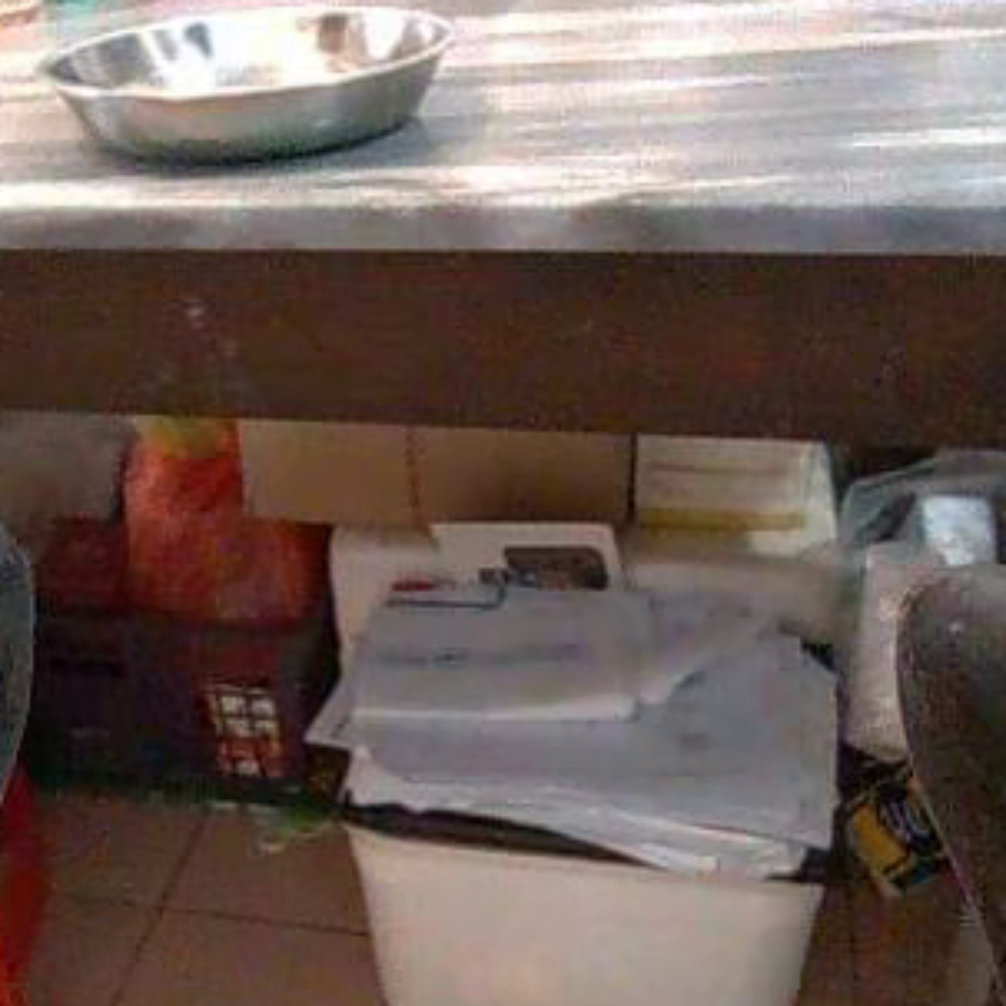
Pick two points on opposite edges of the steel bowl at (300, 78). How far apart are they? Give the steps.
Actual size ≈ 13.4 cm
Endpoints: (71, 105), (441, 62)
Size in the image = √((441 − 71)² + (105 − 62)²) = 372 px
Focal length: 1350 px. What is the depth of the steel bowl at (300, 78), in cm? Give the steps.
Distance = focal length × actual size / size in the image = 1350 × 13.4 / 372 = 48.6 cm
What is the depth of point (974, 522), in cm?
101.0
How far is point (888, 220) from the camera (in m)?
0.40
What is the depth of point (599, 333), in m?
0.47
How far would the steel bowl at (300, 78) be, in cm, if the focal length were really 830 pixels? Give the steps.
Distance = focal length × actual size / size in the image = 830 × 13.4 / 372 = 29.9 cm
